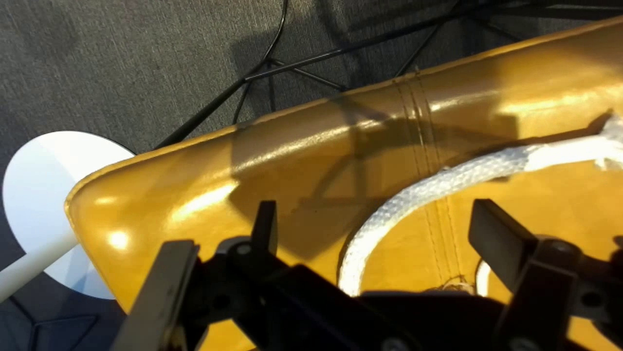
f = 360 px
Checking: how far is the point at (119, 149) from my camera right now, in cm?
101.6 centimetres
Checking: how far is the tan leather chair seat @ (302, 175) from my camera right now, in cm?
20.7 centimetres
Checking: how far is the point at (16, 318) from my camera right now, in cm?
132.7 centimetres
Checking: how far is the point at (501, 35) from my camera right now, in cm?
79.5 centimetres
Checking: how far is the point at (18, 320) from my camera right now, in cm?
132.9 centimetres
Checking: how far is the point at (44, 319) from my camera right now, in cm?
131.2 centimetres
